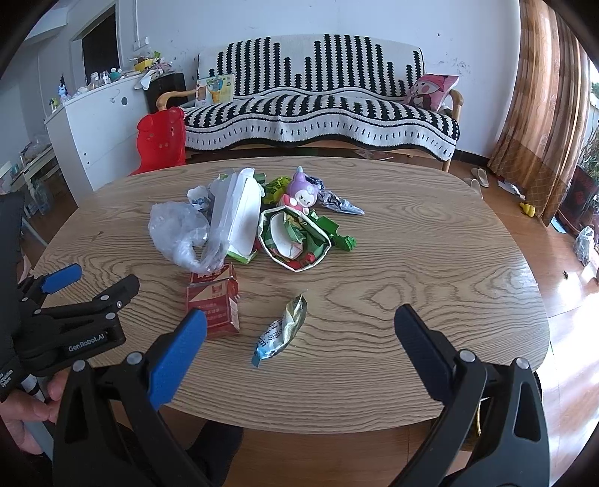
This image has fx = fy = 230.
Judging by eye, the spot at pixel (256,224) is 309 millimetres from the camera.
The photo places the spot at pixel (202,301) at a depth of 236 millimetres.
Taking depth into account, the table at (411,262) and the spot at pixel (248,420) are 279 millimetres apart.
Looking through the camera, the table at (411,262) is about 294 millimetres away.
